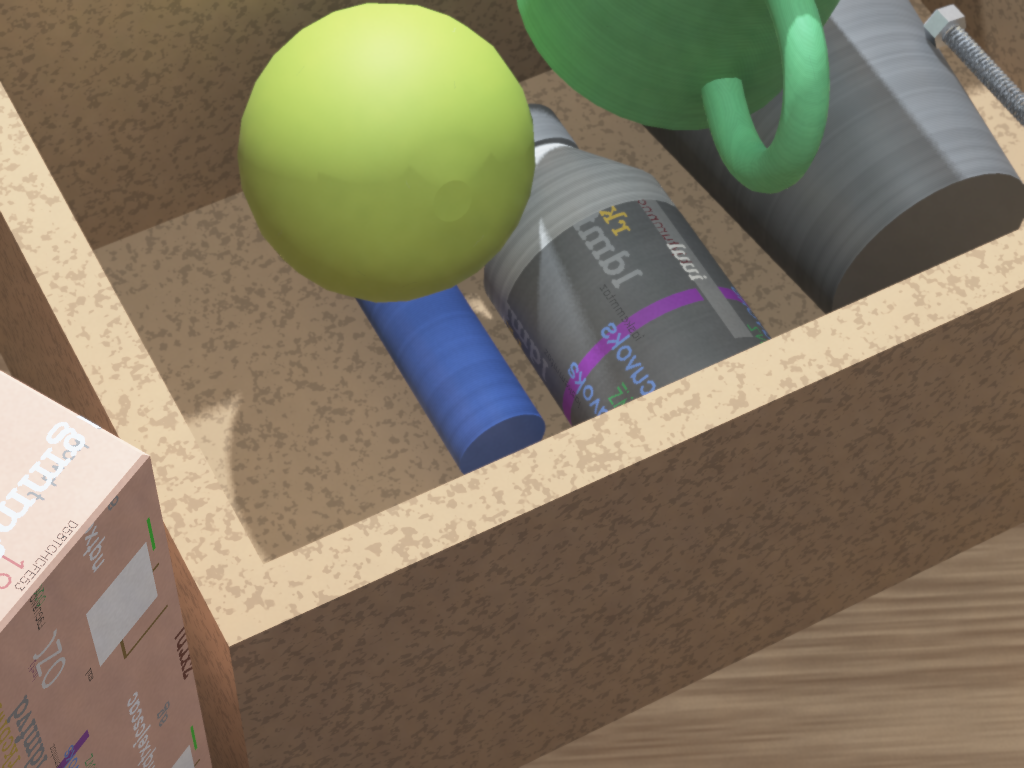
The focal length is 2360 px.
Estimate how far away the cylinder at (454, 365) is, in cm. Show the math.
Real size ~ 2.4 cm
Edge pixels: (412, 391), (493, 342)
Apparent size = sqrt((493 - 412)**2 + (391 - 342)**2) = 95 px
Distance = focal length * real size / apparent size = 2360 * 2.4 / 95 = 59.6 cm
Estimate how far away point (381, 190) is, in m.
0.548
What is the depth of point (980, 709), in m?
0.574
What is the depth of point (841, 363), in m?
0.484
